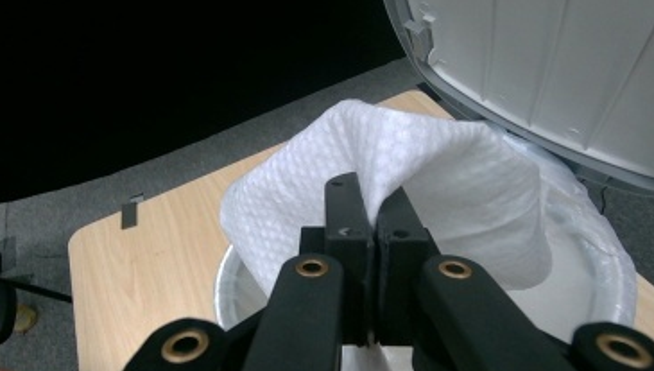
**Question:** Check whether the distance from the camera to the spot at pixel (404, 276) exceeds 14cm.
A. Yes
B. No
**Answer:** B

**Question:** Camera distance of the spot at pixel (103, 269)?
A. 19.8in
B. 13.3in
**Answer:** A

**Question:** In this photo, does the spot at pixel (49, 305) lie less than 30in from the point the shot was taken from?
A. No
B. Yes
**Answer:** A

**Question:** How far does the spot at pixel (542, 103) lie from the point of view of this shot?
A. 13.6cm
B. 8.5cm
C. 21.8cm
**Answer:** C

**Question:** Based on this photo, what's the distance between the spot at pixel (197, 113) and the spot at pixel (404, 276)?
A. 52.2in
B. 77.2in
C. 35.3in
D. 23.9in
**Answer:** A

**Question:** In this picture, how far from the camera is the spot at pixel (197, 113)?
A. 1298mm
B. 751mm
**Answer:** A

